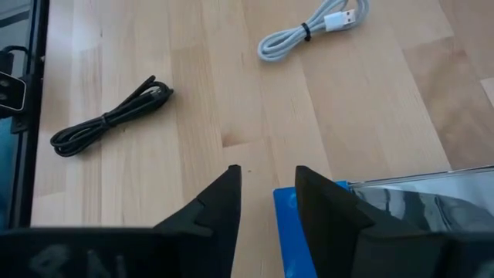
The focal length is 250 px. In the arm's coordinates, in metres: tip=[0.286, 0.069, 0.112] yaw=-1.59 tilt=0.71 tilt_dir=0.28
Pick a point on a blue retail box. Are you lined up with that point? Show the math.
Blue retail box: pixel (291, 232)
Spot straight below the gripper: (284, 193)
Error right in the image ≈ 0.003 m
Error up in the image ≈ -0.023 m
Image right, in the arm's axes = (cos(yaw), sin(yaw)) = (cos(-1.59), sin(-1.59)) = (-0.019, -1.000)
Image up, in the arm's axes = (-sin(yaw), cos(yaw)) = (1.000, -0.019)
Move = error right × image right + error up × image up = 0.003 × (-0.019, -1.000) + (-0.023) × (1.000, -0.019) = (-0.023, -0.003) m
New position = tip + move = (0.286, 0.069) + (-0.023, -0.003) = (0.263, 0.066) m
Distance to move = √((-0.023)² + (-0.003)²) = 0.023 m
Lined up (within 0.02 m)? 0.023 ≥ 0.02, so no
